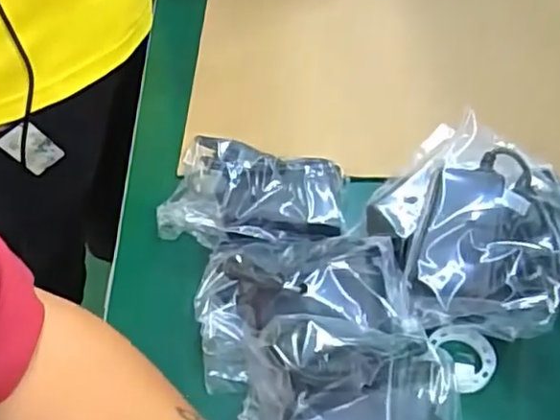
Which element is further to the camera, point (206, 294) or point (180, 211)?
point (180, 211)

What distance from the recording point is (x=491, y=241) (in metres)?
0.332

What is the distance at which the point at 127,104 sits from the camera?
23.96 inches

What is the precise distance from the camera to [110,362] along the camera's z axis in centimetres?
28.8

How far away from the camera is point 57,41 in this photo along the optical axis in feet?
1.478

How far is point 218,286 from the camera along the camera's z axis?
341 mm

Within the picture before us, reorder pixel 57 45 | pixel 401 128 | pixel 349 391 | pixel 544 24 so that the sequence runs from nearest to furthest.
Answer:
pixel 349 391 < pixel 57 45 < pixel 544 24 < pixel 401 128

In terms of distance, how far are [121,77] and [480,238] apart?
0.392 m

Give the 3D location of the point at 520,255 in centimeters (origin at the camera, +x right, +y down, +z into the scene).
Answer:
(12.3, 2.3, 32.5)

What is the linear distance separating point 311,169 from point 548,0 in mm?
314

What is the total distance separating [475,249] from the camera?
0.331m

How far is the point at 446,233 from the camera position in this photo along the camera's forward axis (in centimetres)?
33.3

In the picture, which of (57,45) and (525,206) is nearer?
(525,206)

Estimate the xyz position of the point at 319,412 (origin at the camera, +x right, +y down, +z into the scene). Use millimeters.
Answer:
(19, 96, 295)

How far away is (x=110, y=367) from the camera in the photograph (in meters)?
0.286

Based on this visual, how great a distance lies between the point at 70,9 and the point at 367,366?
335 millimetres

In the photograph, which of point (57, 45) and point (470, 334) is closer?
point (470, 334)

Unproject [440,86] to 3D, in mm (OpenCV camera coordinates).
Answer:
(156, -120, 613)

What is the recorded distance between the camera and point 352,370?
0.295 metres

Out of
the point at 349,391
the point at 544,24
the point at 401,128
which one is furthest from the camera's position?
the point at 401,128

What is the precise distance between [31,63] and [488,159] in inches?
12.67

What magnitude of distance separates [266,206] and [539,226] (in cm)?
15.0

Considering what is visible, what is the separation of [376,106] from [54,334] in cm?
43.2
